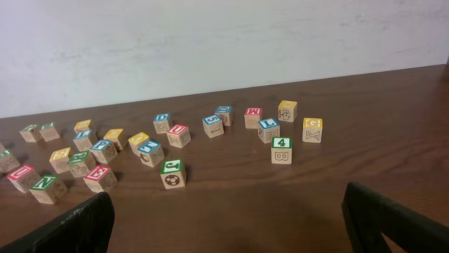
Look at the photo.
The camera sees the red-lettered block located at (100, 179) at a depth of 13in.
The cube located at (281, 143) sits 10in from the gripper's fingertips.
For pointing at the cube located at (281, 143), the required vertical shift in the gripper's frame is down.
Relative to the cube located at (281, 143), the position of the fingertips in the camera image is lower.
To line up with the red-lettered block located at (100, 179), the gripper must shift left.
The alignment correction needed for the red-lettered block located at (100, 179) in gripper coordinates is 7in to the left and 5in down.
